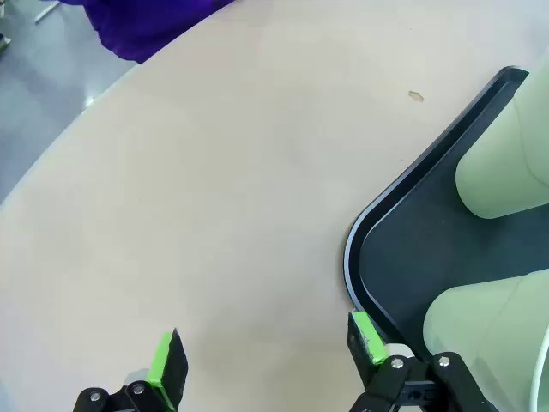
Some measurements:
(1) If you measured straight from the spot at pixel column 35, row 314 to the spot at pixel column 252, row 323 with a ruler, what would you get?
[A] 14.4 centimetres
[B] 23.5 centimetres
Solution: [B]
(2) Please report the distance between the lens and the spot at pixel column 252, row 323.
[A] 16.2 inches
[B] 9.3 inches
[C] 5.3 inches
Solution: [B]
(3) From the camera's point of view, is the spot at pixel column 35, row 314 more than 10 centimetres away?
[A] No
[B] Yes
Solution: [B]
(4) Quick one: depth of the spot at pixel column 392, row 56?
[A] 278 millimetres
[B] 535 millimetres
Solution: [A]
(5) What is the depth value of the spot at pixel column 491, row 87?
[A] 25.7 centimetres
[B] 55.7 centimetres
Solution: [A]
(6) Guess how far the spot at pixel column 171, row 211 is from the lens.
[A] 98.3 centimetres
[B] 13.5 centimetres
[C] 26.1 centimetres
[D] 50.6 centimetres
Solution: [C]
